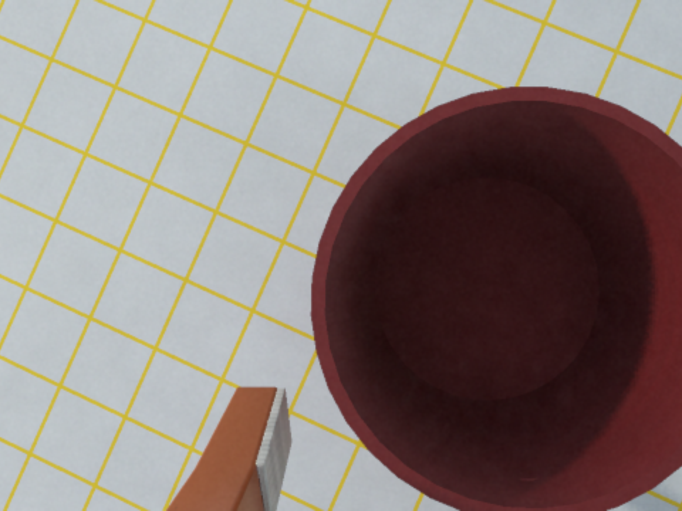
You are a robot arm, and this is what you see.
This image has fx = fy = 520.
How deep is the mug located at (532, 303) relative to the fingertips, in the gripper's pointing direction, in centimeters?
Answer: about 7.3 centimeters
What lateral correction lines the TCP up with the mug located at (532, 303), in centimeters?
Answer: right 2.3 centimeters
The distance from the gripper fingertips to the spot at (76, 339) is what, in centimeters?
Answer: about 17.9 centimeters
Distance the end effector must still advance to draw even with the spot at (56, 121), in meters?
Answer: about 0.125 meters
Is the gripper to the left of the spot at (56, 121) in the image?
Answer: no
